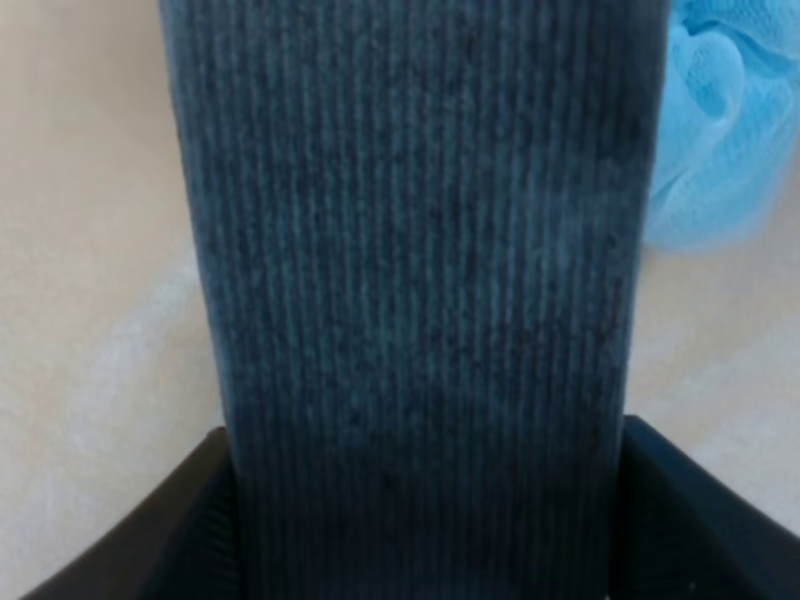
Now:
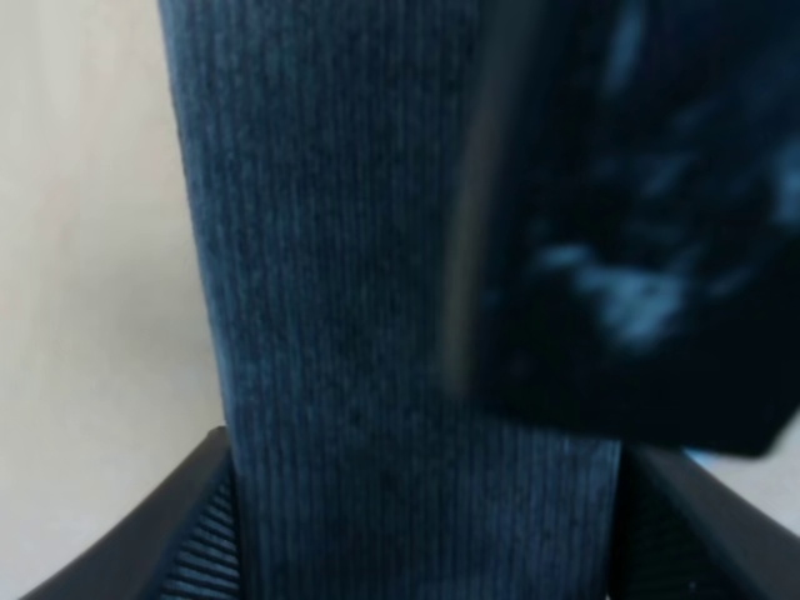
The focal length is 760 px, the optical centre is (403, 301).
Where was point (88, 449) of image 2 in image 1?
[75, 191]
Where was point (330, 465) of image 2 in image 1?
moved
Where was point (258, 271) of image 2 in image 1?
moved
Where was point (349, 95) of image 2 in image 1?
moved
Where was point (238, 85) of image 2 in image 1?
moved
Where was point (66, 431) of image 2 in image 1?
[51, 170]
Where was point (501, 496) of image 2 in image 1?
moved
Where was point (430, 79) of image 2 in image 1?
moved
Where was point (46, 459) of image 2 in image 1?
[31, 199]
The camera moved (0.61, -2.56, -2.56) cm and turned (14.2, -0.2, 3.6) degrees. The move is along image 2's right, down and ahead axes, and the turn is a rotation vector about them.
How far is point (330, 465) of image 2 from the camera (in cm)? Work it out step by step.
Match in image 1: it moved, so can't triangulate
Depth by eye ≈ 9.8 cm
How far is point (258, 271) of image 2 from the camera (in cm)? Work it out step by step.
Match in image 1: it moved, so can't triangulate
Depth by eye ≈ 9.1 cm
